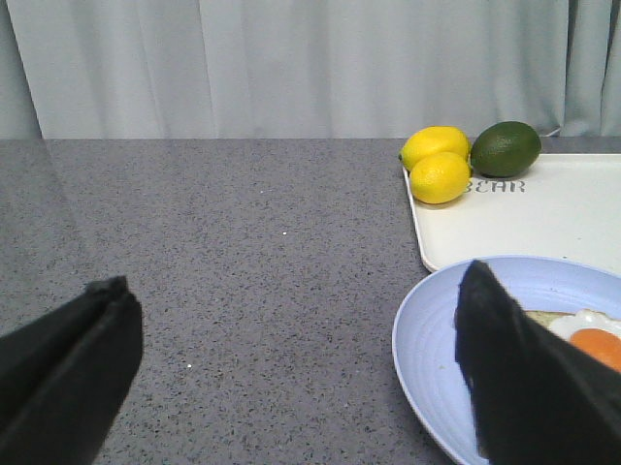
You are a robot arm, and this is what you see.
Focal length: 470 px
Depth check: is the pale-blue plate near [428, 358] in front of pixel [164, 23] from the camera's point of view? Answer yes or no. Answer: yes
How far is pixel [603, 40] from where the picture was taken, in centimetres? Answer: 64 cm
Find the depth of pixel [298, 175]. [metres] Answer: 0.64 m
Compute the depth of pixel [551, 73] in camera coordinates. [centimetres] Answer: 67 cm
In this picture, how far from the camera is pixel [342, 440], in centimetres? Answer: 30 cm
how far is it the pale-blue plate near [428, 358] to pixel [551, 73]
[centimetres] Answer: 51 cm
